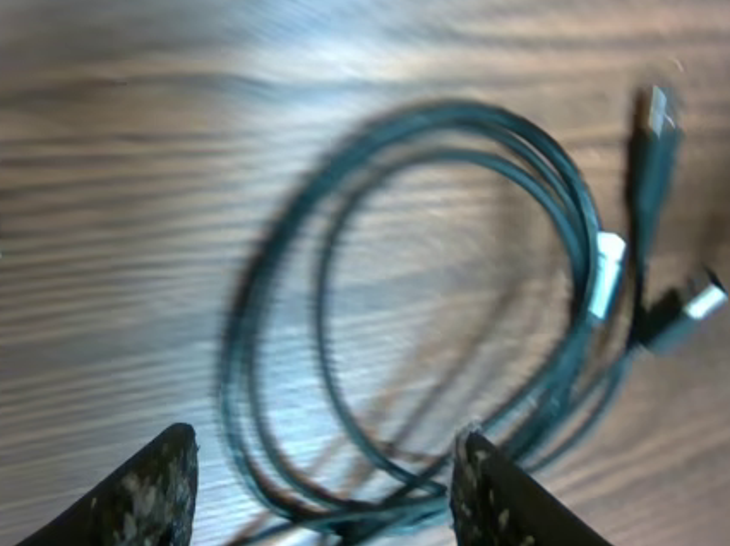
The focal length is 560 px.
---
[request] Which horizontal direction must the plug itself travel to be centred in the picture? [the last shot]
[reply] left
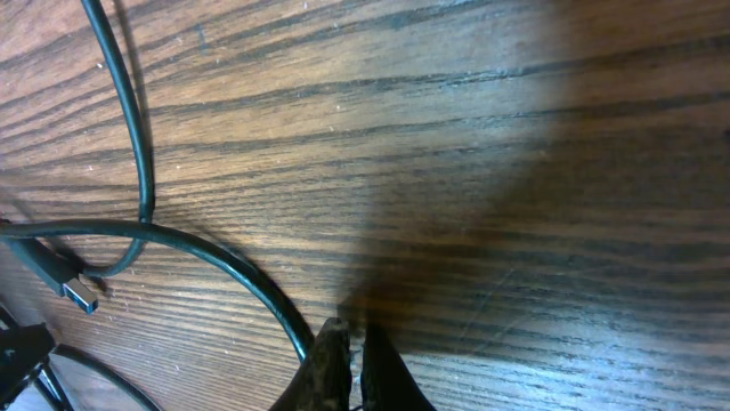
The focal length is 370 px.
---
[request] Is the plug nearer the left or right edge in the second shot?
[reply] left
